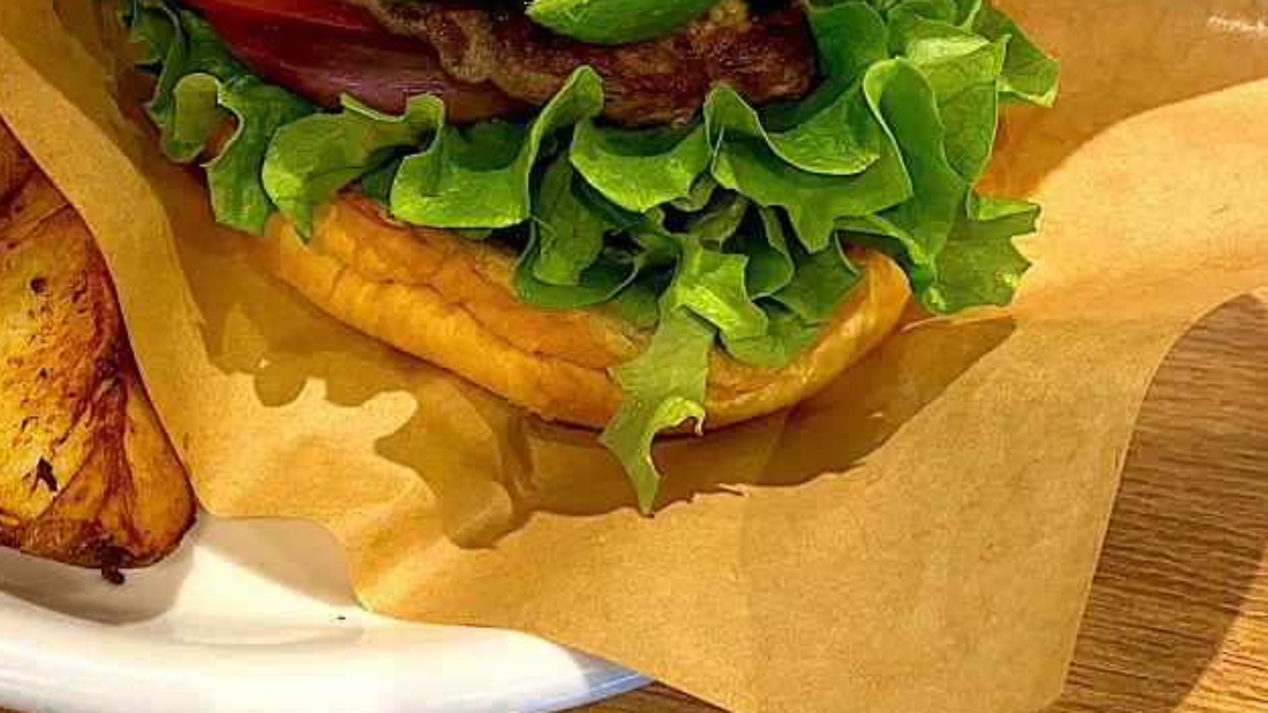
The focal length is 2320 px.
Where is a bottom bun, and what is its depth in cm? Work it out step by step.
Position in the image: (537, 342)
Edge pixels: (269, 263), (848, 366)
Apparent size = √((848 - 269)² + (366 - 263)²) = 588 px
Real size ≈ 7.5 cm
Depth = focal length × real size / apparent size = 2320 × 7.5 / 588 = 29.6 cm
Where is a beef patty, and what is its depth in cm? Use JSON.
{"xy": [504, 21], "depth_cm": 28.6}
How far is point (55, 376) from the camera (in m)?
0.263
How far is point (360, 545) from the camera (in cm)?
27.7
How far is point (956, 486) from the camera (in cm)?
27.8
